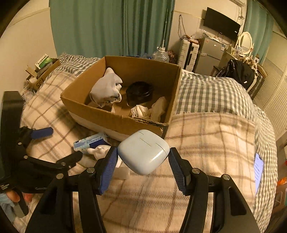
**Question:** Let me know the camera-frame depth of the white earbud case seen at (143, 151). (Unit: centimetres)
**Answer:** 10 centimetres

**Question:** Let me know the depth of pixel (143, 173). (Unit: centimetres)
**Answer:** 9 centimetres

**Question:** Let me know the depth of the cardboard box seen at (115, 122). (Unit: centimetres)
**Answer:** 16 centimetres

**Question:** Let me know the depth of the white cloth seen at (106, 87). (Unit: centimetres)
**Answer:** 23 centimetres

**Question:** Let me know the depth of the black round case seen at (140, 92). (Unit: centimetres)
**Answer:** 27 centimetres

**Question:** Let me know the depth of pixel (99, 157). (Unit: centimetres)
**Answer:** 18 centimetres

